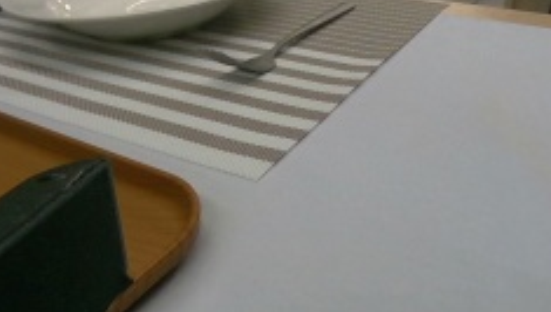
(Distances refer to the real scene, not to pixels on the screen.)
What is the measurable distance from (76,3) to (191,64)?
0.160 meters

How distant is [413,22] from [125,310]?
0.320m

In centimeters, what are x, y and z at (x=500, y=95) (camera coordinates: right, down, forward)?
(13.4, -3.6, 29.0)

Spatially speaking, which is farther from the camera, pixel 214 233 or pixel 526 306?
pixel 214 233

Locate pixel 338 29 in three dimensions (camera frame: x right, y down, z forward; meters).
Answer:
(0.051, -0.099, 0.402)

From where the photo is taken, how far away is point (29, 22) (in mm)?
468

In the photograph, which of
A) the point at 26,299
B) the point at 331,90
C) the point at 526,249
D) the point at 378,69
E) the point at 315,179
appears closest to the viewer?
the point at 26,299

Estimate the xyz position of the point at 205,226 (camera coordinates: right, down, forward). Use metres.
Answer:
(-0.028, 0.029, 0.216)

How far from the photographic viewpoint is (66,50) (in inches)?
15.91

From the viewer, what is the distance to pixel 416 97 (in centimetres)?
29.6

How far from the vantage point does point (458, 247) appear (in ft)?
0.617

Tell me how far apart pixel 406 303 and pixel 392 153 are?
0.096m

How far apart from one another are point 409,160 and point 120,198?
13.2 centimetres

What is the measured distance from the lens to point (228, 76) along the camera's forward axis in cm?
34.2

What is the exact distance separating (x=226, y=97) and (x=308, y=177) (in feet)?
0.326

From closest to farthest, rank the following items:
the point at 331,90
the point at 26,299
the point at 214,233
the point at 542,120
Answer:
1. the point at 26,299
2. the point at 214,233
3. the point at 542,120
4. the point at 331,90

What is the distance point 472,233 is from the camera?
7.63 inches

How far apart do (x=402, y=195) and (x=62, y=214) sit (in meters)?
0.168

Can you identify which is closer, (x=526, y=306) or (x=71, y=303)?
(x=71, y=303)

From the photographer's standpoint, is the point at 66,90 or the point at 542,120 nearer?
the point at 542,120

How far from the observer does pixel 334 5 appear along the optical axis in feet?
1.502

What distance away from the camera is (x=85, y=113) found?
1.025 feet

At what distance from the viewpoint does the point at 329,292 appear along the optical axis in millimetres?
177
